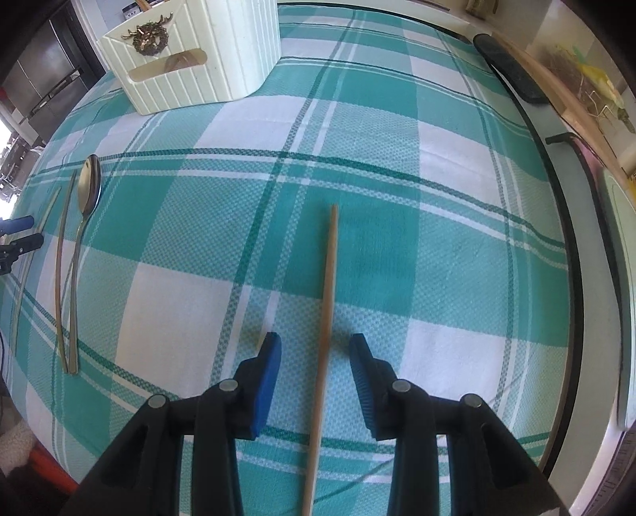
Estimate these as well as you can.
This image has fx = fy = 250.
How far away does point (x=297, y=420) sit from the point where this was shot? That's 115 millimeters.
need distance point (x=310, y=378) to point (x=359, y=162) That's roughly 142 millimeters.
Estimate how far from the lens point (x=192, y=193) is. That's 151 millimeters.
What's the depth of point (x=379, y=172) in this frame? Point (x=379, y=172) sits about 155 millimeters away.
